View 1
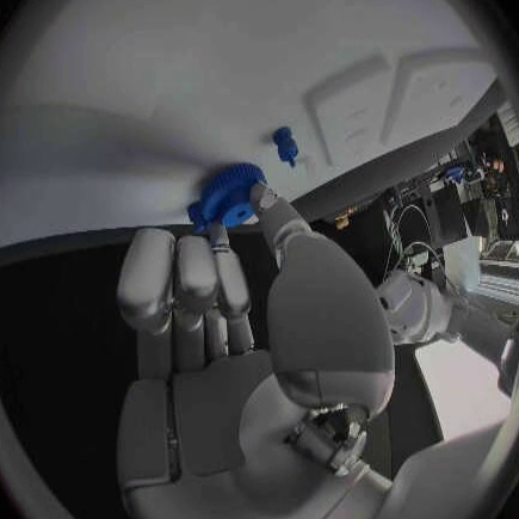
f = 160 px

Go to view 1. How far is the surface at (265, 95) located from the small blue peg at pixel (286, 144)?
3.2 centimeters
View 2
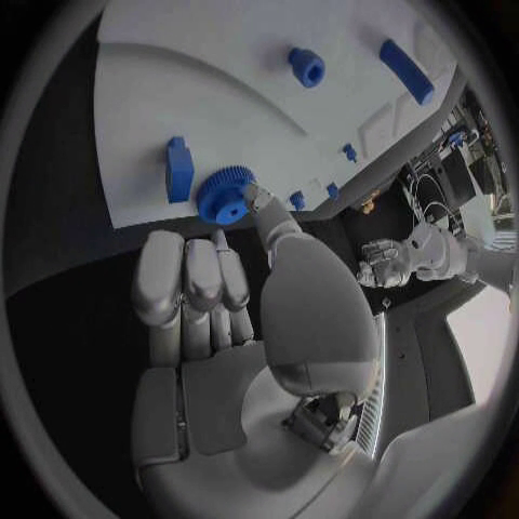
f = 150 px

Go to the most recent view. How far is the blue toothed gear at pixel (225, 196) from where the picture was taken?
12.0 centimeters
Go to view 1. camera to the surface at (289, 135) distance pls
9.3 centimeters
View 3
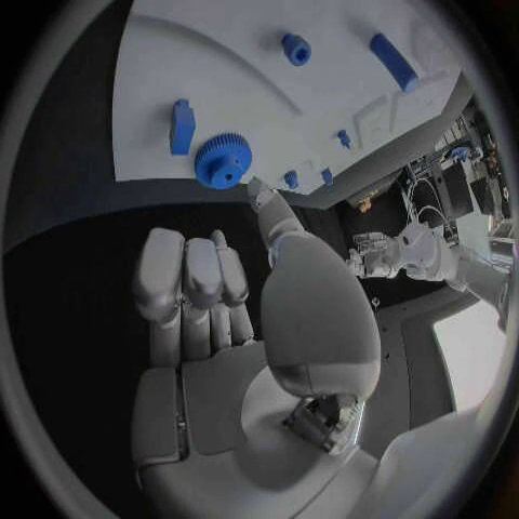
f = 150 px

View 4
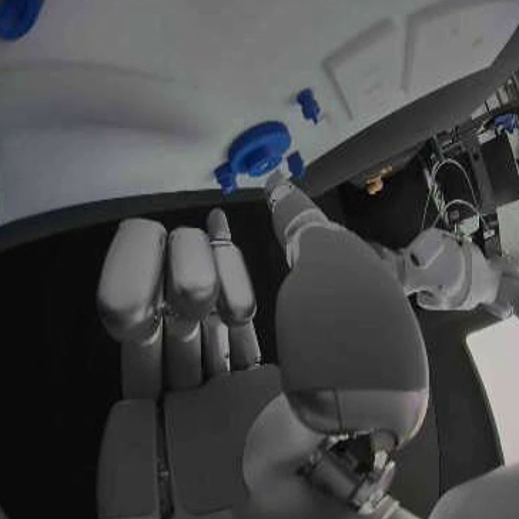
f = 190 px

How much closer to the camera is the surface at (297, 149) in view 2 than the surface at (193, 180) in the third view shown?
3.6 centimeters
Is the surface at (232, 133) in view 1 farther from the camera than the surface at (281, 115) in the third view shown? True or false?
false
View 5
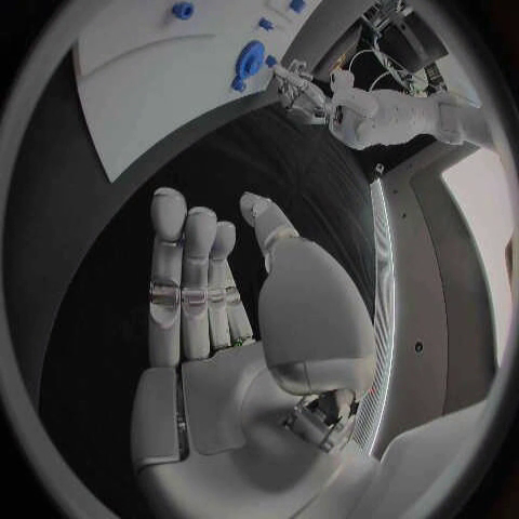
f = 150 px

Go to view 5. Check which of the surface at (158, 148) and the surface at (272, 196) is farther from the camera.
the surface at (272, 196)
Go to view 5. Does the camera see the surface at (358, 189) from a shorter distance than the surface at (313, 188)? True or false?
false
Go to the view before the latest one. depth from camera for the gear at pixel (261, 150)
15.5 centimeters
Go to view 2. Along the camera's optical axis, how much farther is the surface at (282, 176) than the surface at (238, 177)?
5.0 centimeters
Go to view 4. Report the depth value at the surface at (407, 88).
13.7 centimeters
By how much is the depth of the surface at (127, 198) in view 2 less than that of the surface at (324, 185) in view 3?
28.0 centimeters
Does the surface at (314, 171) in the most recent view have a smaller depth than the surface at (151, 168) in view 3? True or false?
false
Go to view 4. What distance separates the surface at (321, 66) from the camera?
9.9 centimeters
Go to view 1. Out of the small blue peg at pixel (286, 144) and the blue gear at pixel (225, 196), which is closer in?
the small blue peg
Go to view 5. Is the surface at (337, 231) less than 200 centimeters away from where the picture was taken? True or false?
true
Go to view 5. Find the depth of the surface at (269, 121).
104.8 centimeters
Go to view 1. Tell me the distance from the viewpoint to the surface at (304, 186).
21.5 centimeters
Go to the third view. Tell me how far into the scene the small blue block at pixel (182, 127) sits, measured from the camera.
6.5 centimeters
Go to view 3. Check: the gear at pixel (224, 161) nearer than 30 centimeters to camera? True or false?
true
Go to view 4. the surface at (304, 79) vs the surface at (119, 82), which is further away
the surface at (304, 79)
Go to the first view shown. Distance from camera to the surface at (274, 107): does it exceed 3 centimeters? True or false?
true
